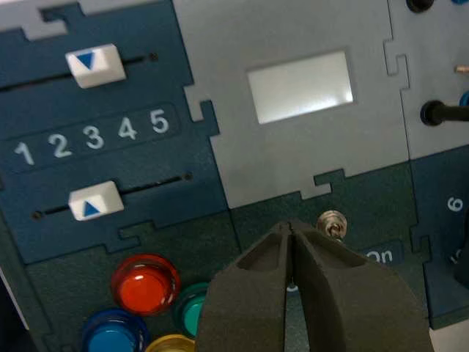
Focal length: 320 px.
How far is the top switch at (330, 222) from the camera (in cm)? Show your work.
Actual size: about 1.7 cm
Edges: (319, 217), (347, 230)
Size in pixels = sqrt((347 - 319)^2 + (230 - 217)^2) = 31 px
Depth = focal length * actual size / size in pixels = 320 * 1.7 / 31 = 17.5 cm
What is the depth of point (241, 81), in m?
0.15
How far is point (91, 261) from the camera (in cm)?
15.4
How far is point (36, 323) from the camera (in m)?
0.15
